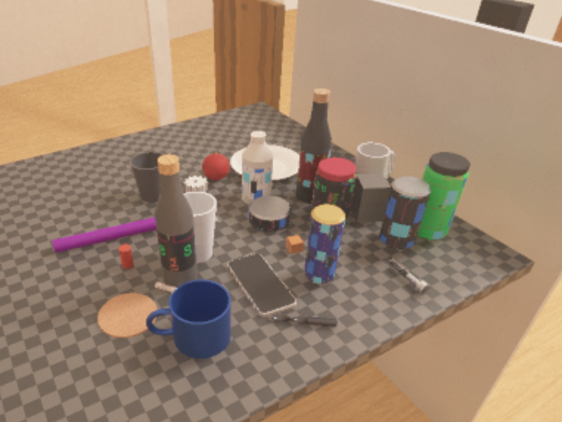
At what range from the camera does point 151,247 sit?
85.1cm

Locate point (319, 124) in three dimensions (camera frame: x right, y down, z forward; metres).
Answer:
(0.071, -0.165, 0.918)

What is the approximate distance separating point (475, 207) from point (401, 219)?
0.327 metres

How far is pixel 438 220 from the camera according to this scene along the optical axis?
0.889 metres

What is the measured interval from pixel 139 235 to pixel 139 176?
0.428ft

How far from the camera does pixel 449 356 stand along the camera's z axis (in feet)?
4.211

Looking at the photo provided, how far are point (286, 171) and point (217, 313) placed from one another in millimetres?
479

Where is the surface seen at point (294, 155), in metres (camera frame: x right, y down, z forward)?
(0.029, -0.133, 1.141)

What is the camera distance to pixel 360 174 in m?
0.954

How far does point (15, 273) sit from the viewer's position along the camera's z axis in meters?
0.766

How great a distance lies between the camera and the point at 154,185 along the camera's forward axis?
94.7 centimetres

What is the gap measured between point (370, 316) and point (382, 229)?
20.6cm

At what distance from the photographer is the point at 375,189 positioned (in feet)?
3.011

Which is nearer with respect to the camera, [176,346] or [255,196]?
[176,346]

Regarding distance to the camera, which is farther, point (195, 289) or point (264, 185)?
point (264, 185)

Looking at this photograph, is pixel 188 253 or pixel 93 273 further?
pixel 93 273

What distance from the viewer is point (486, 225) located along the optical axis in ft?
3.554
